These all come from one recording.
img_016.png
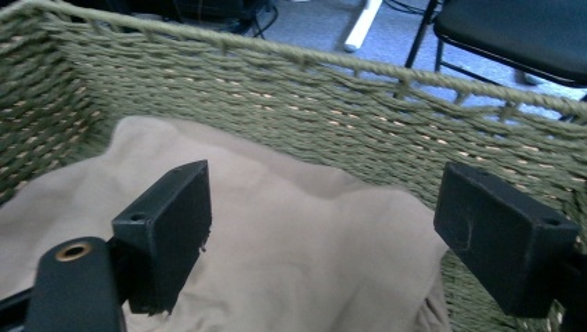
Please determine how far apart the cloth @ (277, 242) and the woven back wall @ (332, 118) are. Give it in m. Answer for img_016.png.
Approximately 0.087 m

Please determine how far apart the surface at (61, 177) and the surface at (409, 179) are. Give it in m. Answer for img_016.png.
Approximately 0.250 m

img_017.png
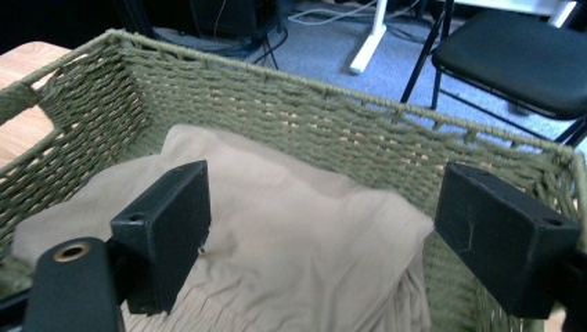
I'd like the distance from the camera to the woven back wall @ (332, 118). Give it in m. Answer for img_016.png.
Approximately 0.187 m

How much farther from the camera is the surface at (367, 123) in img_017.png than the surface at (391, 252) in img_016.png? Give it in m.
0.072 m

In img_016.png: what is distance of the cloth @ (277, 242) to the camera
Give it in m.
Approximately 0.196 m

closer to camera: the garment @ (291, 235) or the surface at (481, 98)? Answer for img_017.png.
The garment @ (291, 235)

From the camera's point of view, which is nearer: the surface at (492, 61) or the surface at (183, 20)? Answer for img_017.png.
The surface at (492, 61)

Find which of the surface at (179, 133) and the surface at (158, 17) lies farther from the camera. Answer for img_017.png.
The surface at (158, 17)

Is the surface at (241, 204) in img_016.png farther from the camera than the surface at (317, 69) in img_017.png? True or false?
False

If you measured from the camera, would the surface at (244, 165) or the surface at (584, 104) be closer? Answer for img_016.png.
The surface at (584, 104)

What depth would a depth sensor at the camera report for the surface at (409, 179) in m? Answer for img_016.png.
Approximately 0.201 m

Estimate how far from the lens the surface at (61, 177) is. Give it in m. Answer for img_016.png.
Approximately 0.221 m

